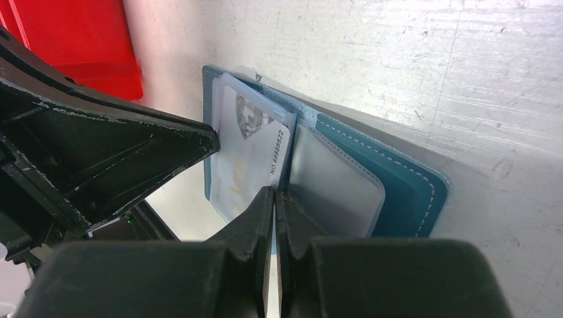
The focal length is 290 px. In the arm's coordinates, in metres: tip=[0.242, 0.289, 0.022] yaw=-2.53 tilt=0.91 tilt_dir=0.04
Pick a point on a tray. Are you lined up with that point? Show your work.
Tray: pixel (80, 40)
Going straight down, the gripper lands at: (292, 184)
Offset right in the picture ≈ -0.203 m
Offset up in the picture ≈ 0.069 m
Picture right, in the arm's axes = (cos(yaw), sin(yaw)) = (cos(-2.53), sin(-2.53)) = (-0.819, -0.574)
Picture up, in the arm's axes = (-sin(yaw), cos(yaw)) = (0.574, -0.819)
Move = offset right * picture right + offset up * picture up = -0.203 * (-0.819, -0.574) + 0.069 * (0.574, -0.819) = (0.206, 0.060) m
New position = tip + move = (0.242, 0.289) + (0.206, 0.060) = (0.448, 0.349) m
Length of the move = sqrt(0.206^2 + 0.060^2) = 0.215 m
Lined up (within 0.02 m)? 0.215 >= 0.02, so no
